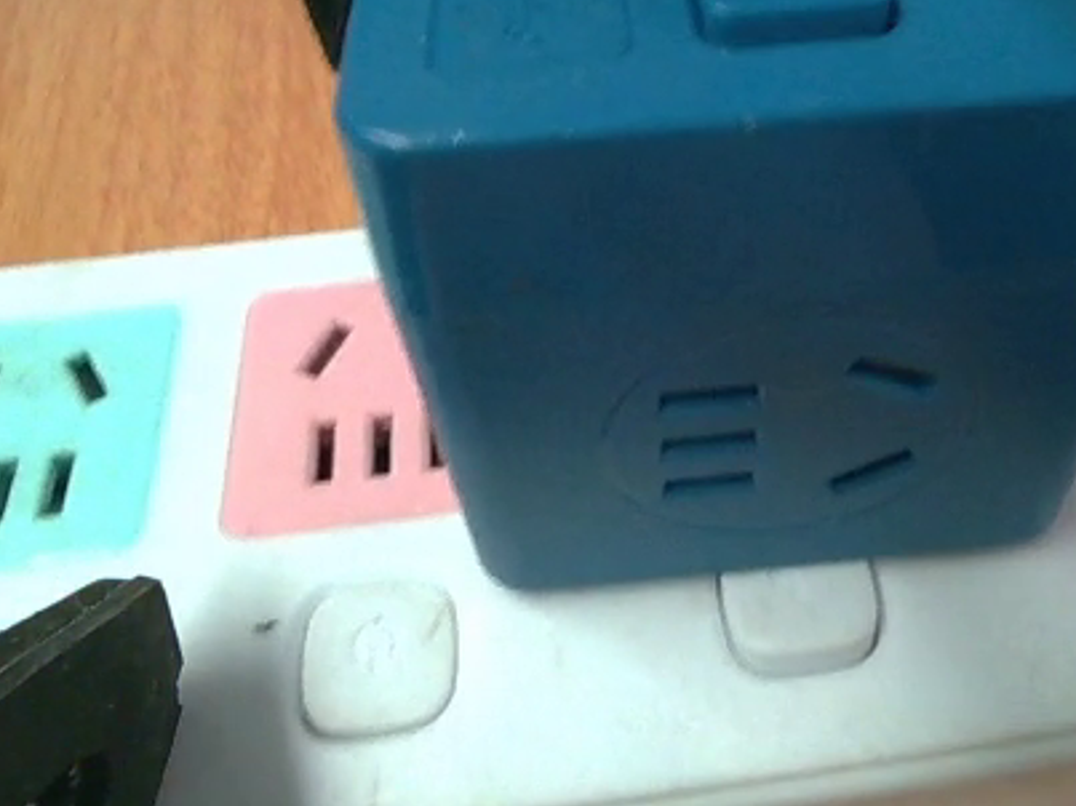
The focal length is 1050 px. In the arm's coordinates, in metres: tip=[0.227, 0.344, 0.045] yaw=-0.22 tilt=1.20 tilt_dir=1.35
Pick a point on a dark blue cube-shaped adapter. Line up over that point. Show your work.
Dark blue cube-shaped adapter: pixel (796, 84)
Going straight down, the gripper lands at: (650, 665)
Error right in the image ≈ 0.008 m
Error up in the image ≈ 0.010 m
Image right, in the arm's axes = (cos(yaw), sin(yaw)) = (cos(-0.22), sin(-0.22)) = (0.976, -0.218)
Image up, in the arm's axes = (-sin(yaw), cos(yaw)) = (0.218, 0.976)
Move = error right × image right + error up × image up = 0.008 × (0.976, -0.218) + 0.010 × (0.218, 0.976) = (0.010, 0.008) m
Goal = tip + move = (0.227, 0.344) + (0.010, 0.008) = (0.237, 0.352) m
Distance to move = √(0.010² + 0.008²) = 0.013 m
Lined up already (within 0.02 m)? 0.013 < 0.02, so yes
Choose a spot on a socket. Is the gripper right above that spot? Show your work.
Socket: pixel (6, 457)
Going straight down, the gripper lands at: (650, 665)
Error right in the image ≈ -0.072 m
Error up in the image ≈ 0.022 m
Image right, in the arm's axes = (cos(yaw), sin(yaw)) = (cos(-0.22), sin(-0.22)) = (0.976, -0.218)
Image up, in the arm's axes = (-sin(yaw), cos(yaw)) = (0.218, 0.976)
Move = error right × image right + error up × image up = -0.072 × (0.976, -0.218) + 0.022 × (0.218, 0.976) = (-0.065, 0.037) m
Goal = tip + move = (0.227, 0.344) + (-0.065, 0.037) = (0.162, 0.381) m
Distance to move = √((-0.065)² + 0.037²) = 0.075 m
Lined up (within 0.02 m)? 0.075 ≥ 0.02, so no
